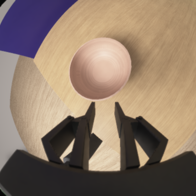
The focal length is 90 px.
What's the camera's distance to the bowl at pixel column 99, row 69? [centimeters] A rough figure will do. 22 centimeters
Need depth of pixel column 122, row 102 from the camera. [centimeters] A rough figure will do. 20 centimeters
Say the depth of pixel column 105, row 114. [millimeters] 221 millimeters
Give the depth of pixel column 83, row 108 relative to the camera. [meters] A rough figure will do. 0.25 meters
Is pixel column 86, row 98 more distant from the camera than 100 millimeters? Yes
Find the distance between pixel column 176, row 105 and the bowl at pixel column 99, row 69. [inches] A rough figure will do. 9 inches
